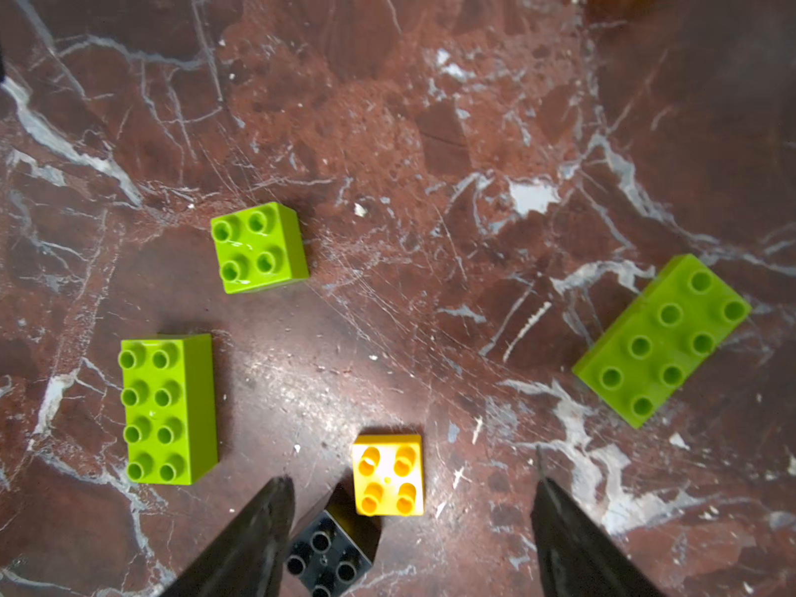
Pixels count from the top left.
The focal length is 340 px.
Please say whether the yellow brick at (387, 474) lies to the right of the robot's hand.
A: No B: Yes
A
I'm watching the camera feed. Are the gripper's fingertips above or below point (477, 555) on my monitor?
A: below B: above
B
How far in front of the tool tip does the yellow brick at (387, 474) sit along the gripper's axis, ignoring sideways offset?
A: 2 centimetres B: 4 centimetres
B
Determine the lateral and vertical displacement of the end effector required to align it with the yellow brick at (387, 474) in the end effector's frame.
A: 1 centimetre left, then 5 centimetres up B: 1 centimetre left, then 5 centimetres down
B
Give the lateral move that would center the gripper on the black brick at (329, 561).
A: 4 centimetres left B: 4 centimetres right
A
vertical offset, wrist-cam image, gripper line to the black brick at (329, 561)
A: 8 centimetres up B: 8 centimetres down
B
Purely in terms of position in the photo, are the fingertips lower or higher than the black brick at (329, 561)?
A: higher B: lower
A
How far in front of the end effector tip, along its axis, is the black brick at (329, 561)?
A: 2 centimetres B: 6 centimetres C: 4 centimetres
A
